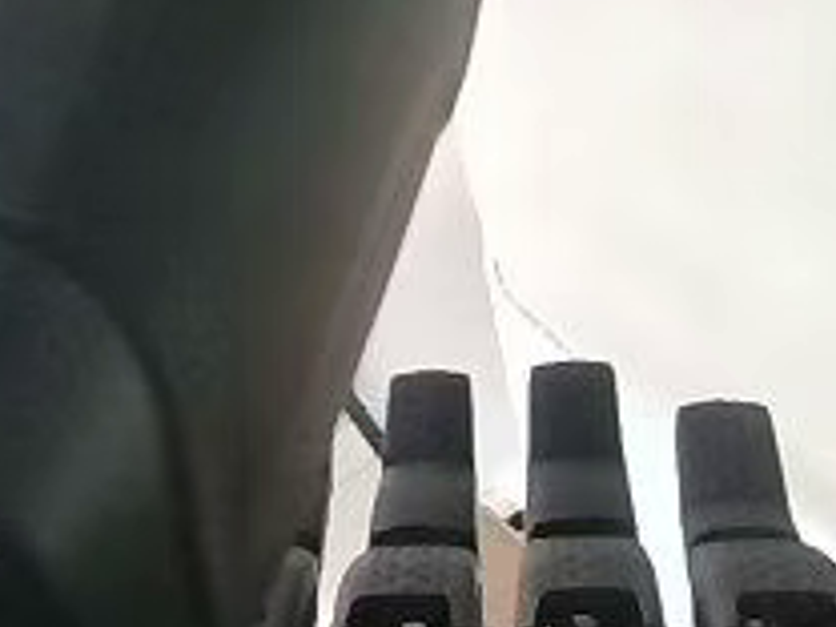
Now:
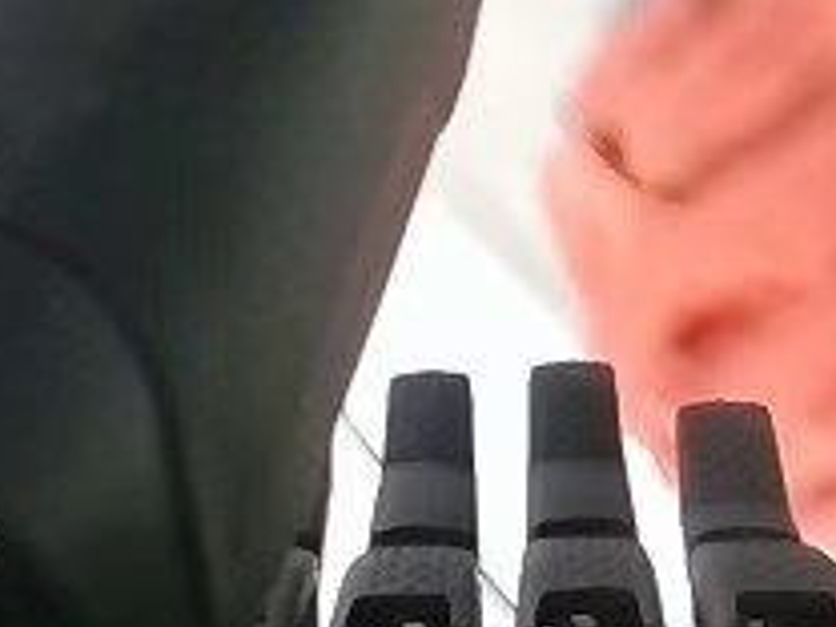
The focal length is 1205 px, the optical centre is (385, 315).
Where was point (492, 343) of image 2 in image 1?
hidden
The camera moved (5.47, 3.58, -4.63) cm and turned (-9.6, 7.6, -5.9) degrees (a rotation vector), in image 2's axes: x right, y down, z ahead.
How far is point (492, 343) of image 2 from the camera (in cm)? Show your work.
In image 1: hidden, so can't triangulate
Estimated depth ≈ 76.5 cm
